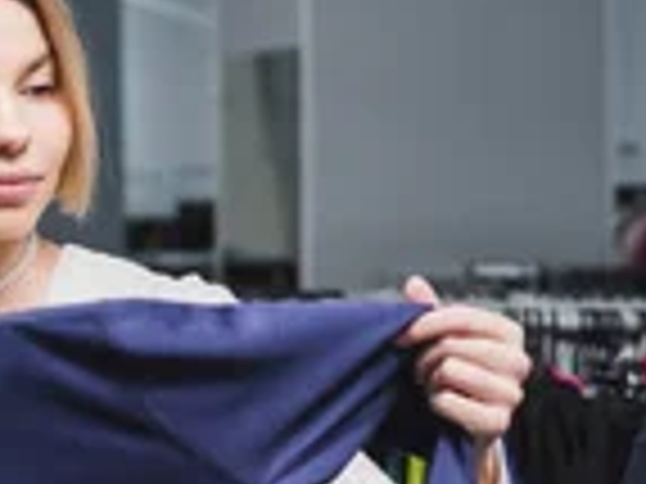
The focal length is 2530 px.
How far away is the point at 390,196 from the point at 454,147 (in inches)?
9.5

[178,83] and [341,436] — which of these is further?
[178,83]

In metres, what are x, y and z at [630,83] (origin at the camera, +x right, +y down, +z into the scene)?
(1.35, -0.69, 11.08)

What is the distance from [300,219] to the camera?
6991mm

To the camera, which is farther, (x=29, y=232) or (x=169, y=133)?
(x=169, y=133)

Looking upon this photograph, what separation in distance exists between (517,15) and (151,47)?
204 inches

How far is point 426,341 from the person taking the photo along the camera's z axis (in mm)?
1521

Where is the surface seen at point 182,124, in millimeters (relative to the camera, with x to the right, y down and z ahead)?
(-673, -566, 12270)

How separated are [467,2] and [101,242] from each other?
240 cm

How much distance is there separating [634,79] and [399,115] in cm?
441

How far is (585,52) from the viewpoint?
7.01 m

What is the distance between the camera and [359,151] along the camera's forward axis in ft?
22.1

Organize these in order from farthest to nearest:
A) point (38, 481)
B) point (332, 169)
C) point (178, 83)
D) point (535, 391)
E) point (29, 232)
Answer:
point (178, 83)
point (332, 169)
point (535, 391)
point (29, 232)
point (38, 481)

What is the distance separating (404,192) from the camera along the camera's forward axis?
22.3ft

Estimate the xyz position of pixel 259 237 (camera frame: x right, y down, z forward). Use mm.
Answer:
(-187, -13, 7538)

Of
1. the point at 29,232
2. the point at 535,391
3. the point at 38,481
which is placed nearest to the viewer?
the point at 38,481

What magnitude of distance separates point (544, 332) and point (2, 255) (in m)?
2.35

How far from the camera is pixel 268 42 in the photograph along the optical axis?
7.31 meters

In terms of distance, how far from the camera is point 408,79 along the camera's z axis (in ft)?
22.3

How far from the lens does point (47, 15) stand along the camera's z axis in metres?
1.72

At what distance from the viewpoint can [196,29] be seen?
37.6 feet

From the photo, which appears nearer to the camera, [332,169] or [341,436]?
[341,436]

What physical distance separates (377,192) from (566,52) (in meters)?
0.70
